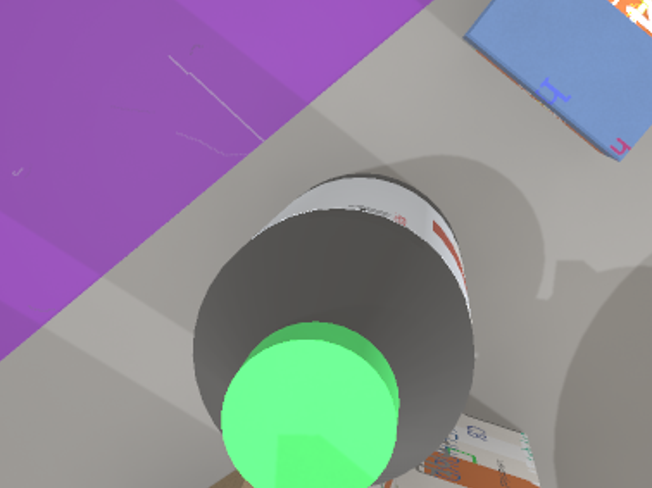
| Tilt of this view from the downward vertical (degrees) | 11 |
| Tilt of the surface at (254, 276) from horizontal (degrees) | 59 |
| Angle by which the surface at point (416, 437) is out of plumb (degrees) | 30 |
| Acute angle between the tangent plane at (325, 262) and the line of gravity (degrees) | 30 |
